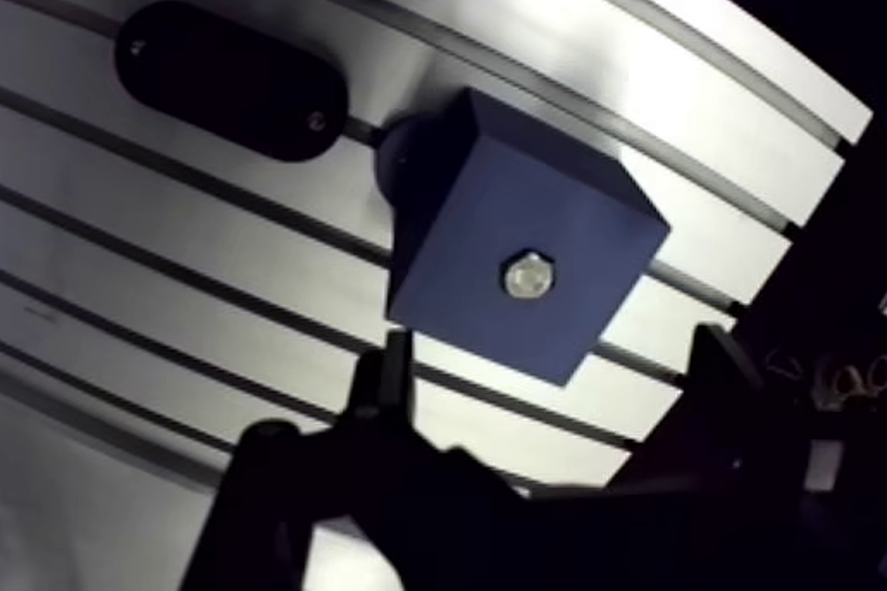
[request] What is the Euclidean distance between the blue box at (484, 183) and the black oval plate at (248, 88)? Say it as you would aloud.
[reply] four inches
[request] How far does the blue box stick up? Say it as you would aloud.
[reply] three inches
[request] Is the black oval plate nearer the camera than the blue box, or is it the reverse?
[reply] the blue box
